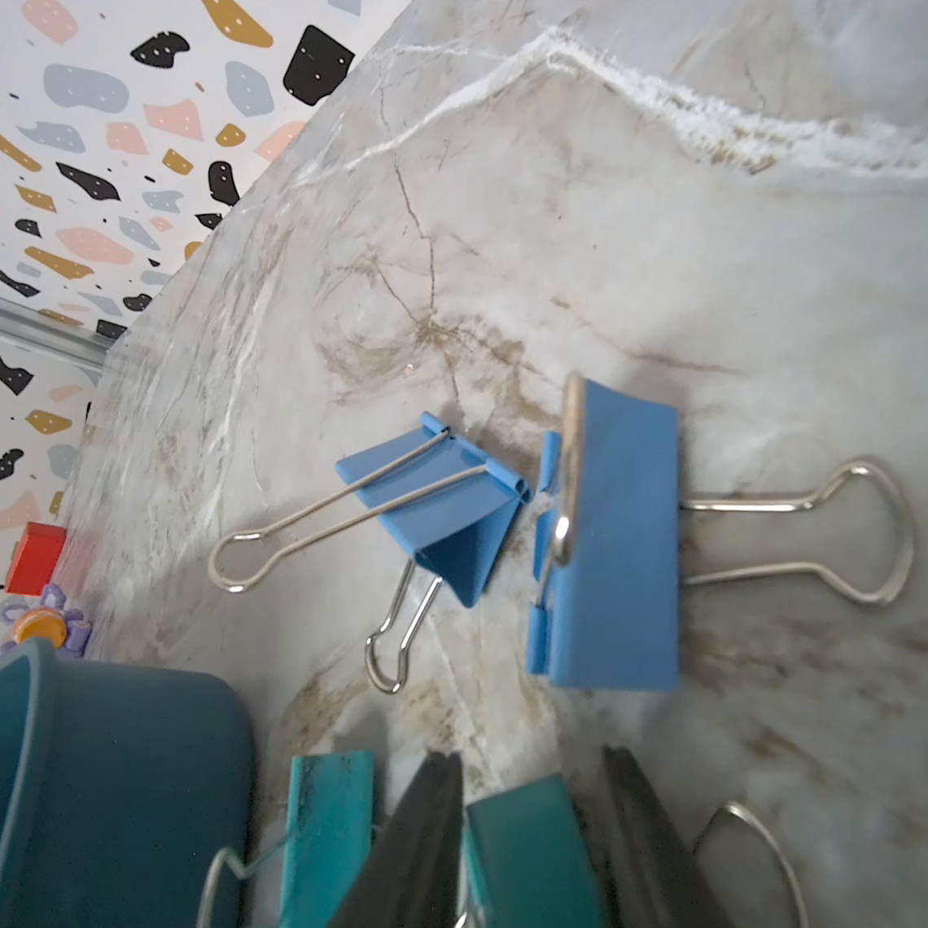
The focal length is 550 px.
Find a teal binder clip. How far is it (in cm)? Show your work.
Position in the image: (532, 903)
Opposite edges: (468, 892), (589, 862)
Apparent size = √((589 − 468)² + (892 − 862)²) = 125 px
Real size ≈ 2.2 cm
Distance = focal length × real size ÷ apparent size = 550 × 2.2 ÷ 125 = 9.7 cm
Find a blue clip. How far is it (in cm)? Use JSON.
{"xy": [608, 595], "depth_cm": 9.3}
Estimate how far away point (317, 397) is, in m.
0.23
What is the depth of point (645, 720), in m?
0.10
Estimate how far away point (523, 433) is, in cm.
14.4
